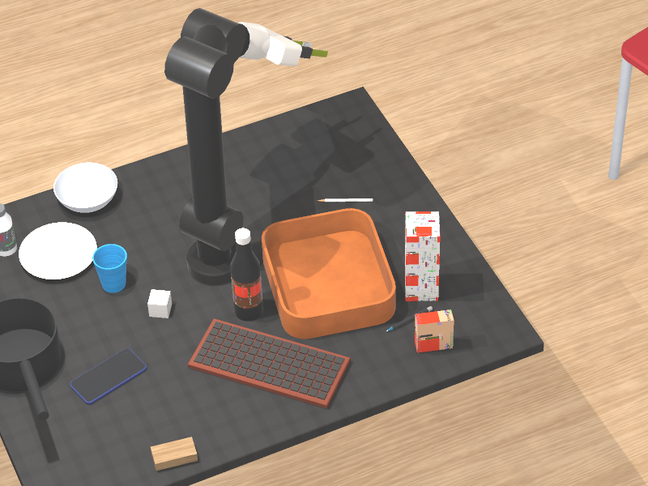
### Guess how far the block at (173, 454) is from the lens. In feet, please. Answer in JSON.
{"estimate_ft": 12.2}

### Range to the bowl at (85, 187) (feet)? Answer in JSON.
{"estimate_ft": 13.9}

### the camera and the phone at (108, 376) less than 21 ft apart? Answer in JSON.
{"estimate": true}

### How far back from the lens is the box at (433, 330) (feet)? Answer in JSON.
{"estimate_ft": 12.7}

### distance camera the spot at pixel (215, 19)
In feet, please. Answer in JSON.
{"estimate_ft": 12.6}

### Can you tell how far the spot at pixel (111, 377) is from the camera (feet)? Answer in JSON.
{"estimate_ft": 12.7}

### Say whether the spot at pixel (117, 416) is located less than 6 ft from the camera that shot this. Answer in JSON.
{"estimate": false}

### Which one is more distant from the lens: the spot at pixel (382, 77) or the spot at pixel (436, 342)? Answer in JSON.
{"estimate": "spot at pixel (382, 77)"}

